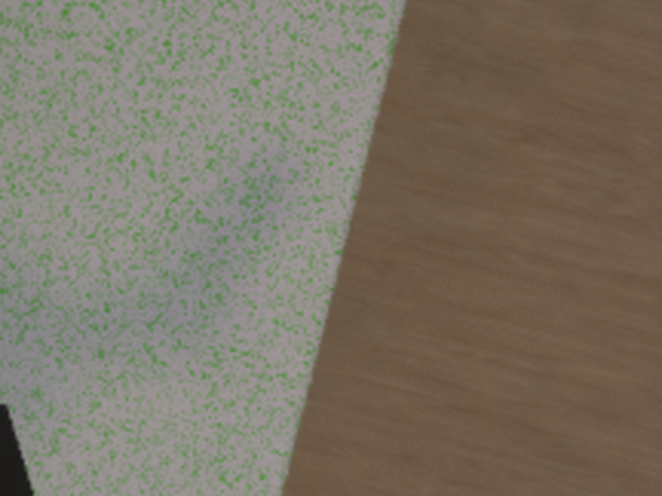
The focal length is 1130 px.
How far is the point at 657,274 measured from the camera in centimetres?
125.3

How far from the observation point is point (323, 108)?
43.5 centimetres

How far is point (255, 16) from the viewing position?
426 millimetres

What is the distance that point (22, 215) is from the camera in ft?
1.52

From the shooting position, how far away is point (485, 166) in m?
1.24
